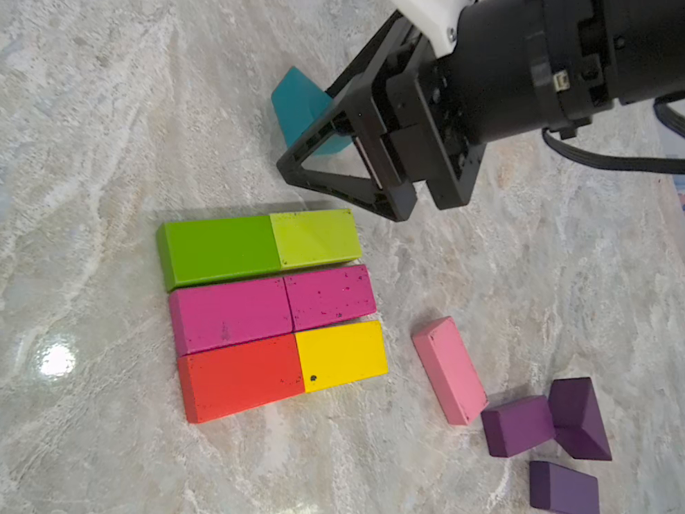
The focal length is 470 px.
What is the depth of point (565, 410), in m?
0.346
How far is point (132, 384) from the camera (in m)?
0.213
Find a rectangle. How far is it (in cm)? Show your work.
Position in the image: (330, 296)
Edges: (324, 270), (335, 322)
Size in pixels = √((335 − 324)² + (322 − 270)²) = 53 px
Physical size ≈ 2.8 cm
Depth = focal length × physical size ÷ size in pixels = 470 × 2.8 ÷ 53 = 24.8 cm
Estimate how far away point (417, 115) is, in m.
0.194
